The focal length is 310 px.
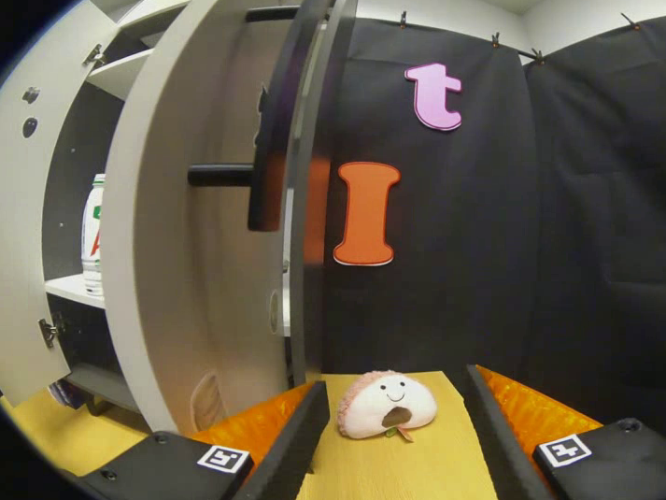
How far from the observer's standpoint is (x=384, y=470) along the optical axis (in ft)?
1.361

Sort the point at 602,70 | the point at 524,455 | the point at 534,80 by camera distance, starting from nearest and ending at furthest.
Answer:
the point at 524,455 → the point at 602,70 → the point at 534,80

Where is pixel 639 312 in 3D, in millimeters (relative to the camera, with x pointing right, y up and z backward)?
(814, -201, -468)

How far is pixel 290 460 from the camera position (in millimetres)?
83

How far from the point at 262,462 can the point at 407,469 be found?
0.542 m

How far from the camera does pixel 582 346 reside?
632mm

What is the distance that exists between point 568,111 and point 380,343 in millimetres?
1089

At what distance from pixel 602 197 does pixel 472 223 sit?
1.437ft

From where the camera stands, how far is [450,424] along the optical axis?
55.3cm

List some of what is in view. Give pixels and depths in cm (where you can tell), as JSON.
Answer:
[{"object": "dark bar handle", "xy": [279, 122]}, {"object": "small pink-and-white plush toy", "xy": [387, 405], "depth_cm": 51.6}, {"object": "bottle", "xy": [92, 235]}]

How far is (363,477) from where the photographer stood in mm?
399

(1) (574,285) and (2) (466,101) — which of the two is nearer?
(1) (574,285)

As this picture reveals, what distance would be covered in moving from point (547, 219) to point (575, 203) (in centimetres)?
12.1

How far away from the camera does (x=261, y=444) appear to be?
3.41 inches

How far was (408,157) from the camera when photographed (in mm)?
817

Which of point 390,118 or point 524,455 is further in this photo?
point 390,118

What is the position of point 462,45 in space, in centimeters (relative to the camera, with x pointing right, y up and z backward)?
(44.5, 90.1, -80.9)

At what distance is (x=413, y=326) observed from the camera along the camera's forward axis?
2.734 ft
